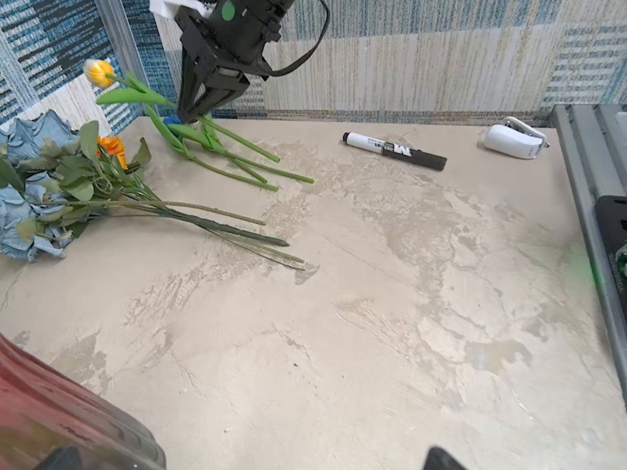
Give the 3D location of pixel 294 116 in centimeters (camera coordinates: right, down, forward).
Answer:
(-4.3, -20.6, 70.3)

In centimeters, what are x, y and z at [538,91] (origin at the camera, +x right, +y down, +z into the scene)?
(30.3, -18.3, 58.1)

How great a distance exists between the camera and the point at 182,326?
343 mm

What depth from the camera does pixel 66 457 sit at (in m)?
0.077

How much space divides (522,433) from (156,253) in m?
0.382

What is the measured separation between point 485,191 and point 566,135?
0.504 feet

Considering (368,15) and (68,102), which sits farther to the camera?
(68,102)

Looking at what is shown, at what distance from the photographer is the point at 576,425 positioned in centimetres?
27.6

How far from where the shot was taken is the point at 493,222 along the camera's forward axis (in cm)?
42.8

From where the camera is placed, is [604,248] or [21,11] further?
[21,11]

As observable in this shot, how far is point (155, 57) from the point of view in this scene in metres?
0.701

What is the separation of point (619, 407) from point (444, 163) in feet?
0.958

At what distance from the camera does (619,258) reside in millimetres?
363

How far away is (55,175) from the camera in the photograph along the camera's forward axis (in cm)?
41.8

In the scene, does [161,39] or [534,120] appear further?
[161,39]

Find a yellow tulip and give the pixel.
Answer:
(99,72)

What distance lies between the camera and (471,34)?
0.554m

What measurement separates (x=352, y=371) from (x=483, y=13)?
0.476 metres
